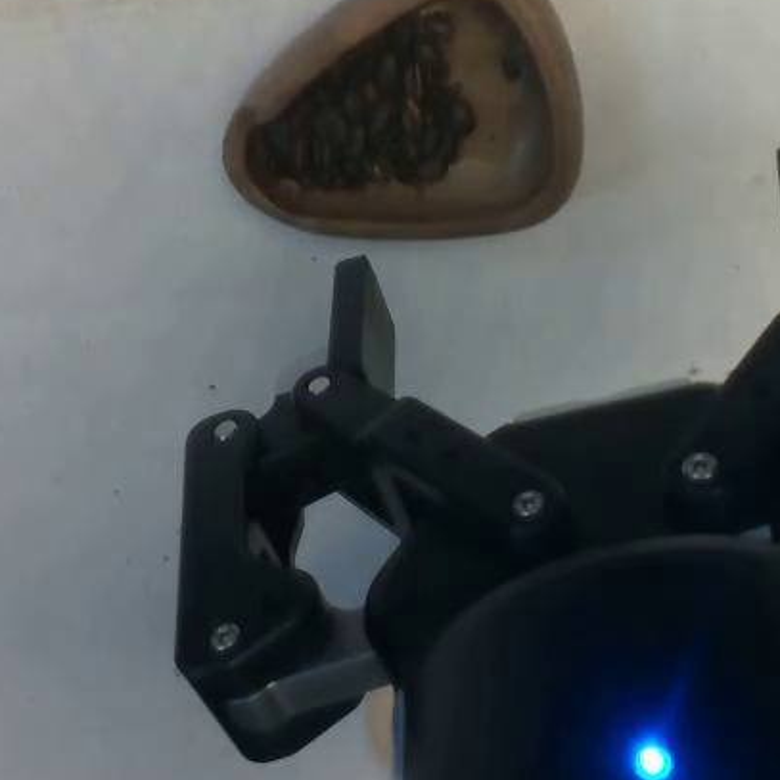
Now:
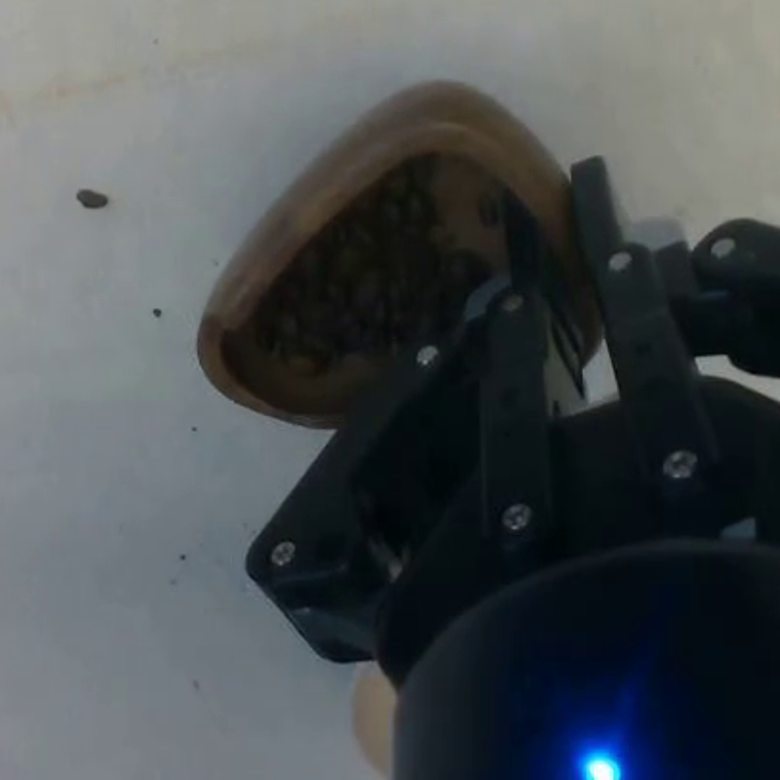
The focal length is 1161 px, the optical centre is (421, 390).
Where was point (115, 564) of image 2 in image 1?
[104, 533]
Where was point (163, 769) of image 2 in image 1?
[126, 766]
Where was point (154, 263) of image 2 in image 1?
[193, 197]
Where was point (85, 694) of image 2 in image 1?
[50, 679]
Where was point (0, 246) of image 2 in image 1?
[26, 166]
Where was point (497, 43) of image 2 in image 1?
out of view
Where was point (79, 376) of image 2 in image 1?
[93, 319]
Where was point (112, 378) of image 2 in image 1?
[129, 323]
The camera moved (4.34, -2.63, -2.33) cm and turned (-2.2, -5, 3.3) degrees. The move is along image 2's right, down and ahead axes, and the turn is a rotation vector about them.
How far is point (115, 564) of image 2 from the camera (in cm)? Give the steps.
Match in image 1: (104, 533)
Lens distortion: small
With the camera's turn undone = (104, 533) rotated by (2.2, 5, -3.3) degrees = (219, 500)
Shift in x = 219 − 115 = 104 px
Pixels from centre = 219 − 421 = -202 px
Depth = (focal length × move right − pixels from centre × move ahead) ÷ shift = (1161 × 4.34 − (-202) × (-2.33)) ÷ 104 = (5038.74 − 470.66) ÷ 104 = 4568.08 ÷ 104 = 43.9 cm
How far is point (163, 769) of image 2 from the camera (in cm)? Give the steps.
Match in image 1: (126, 766)
Lens distortion: small
With the camera's turn undone = (126, 766) rotated by (2.2, 5, -3.3) degrees = (255, 724)
Shift in x = 255 − 163 = 92 px
Pixels from centre = 255 − 421 = -166 px
Depth = (focal length × move right − pixels from centre × move ahead) ÷ shift = (1161 × 4.34 − (-166) × (-2.33)) ÷ 92 = (5038.74 − 386.78) ÷ 92 = 4651.96 ÷ 92 = 50.6 cm
